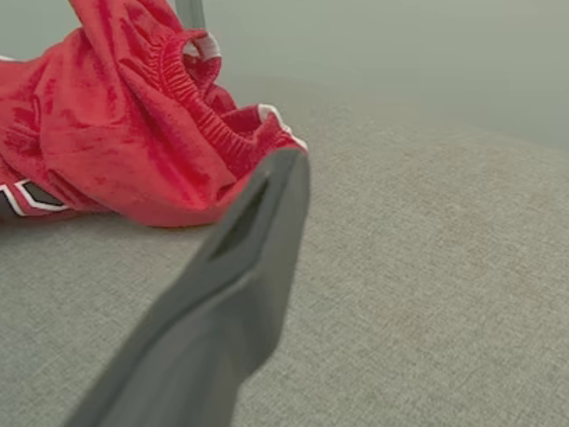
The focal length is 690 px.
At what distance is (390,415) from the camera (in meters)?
0.285

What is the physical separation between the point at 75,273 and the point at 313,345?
147mm

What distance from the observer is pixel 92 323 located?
0.363 metres

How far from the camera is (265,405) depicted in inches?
11.84

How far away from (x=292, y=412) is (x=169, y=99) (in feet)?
0.646

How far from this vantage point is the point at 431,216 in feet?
1.306

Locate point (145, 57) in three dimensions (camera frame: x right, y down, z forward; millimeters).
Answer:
(-83, -95, 430)

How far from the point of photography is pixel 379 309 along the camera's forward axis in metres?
0.336

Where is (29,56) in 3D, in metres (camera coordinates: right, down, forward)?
(-0.360, -0.228, 1.045)

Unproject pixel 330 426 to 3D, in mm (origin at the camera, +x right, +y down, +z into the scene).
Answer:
(20, 83, 286)

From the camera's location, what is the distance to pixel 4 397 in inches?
13.19

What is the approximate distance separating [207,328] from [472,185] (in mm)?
365

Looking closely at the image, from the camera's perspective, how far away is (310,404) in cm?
29.6

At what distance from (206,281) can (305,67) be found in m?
1.000

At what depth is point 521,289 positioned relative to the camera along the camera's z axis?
33.4cm

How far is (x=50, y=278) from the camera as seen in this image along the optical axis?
1.310 ft

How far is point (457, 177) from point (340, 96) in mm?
185
